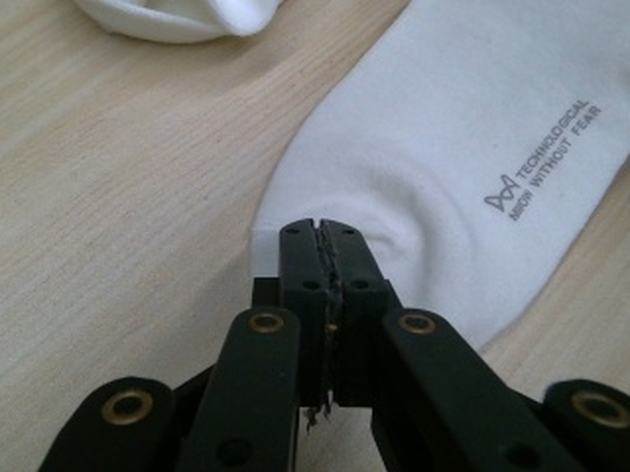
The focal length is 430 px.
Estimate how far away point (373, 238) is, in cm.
10.6
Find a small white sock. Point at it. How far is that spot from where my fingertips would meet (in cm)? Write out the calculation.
Where the fingertips would meet: at (316, 264), depth ≈ 11.4 cm
Small white sock: at (461, 150), depth ≈ 13.4 cm
Ahead = object depth − fingertip depth = 13.4 − 11.4 = 2.0 cm
Right of the fingertips ≈ 4.8 cm
Down from the fingertips ≈ -3.5 cm
Distance = √(ahead² + right² + down²) = √(2.0² + 4.8² + (-3.5)²) = 6.3 cm
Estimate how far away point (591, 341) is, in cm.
11.9
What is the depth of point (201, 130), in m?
0.128
